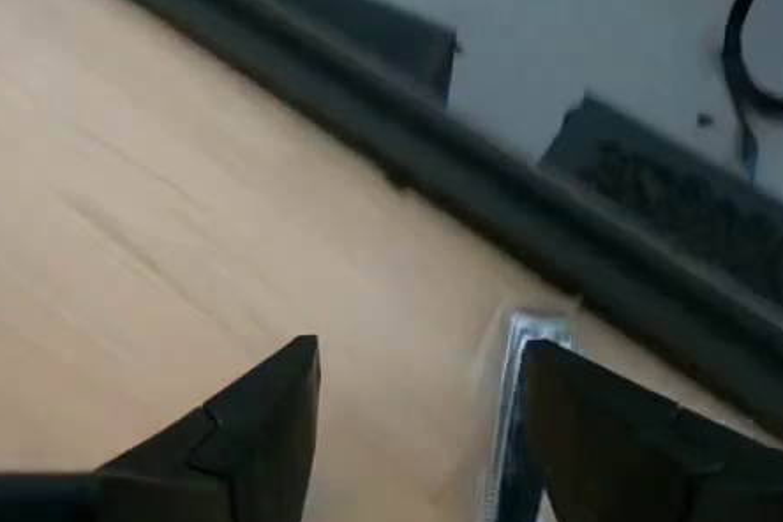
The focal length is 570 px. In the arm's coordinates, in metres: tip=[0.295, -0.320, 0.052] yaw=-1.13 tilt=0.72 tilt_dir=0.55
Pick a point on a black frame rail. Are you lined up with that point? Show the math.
Black frame rail: pixel (501, 205)
Going straight down, the gripper lands at: (416, 392)
Offset right in the picture ≈ 0.025 m
Offset up in the picture ≈ 0.051 m
Picture right, in the arm's axes = (cos(yaw), sin(yaw)) = (cos(-1.13), sin(-1.13)) = (0.427, -0.904)
Picture up, in the arm's axes = (-sin(yaw), cos(yaw)) = (0.904, 0.427)
Move = offset right * picture right + offset up * picture up = 0.025 * (0.427, -0.904) + 0.051 * (0.904, 0.427) = (0.057, -0.001) m
Target = tip + move = (0.295, -0.320) + (0.057, -0.001) = (0.352, -0.321) m
Length of the move = sqrt(0.057^2 + (-0.001)^2) = 0.057 m
Lined up (within 0.02 m)? 0.057 >= 0.02, so no
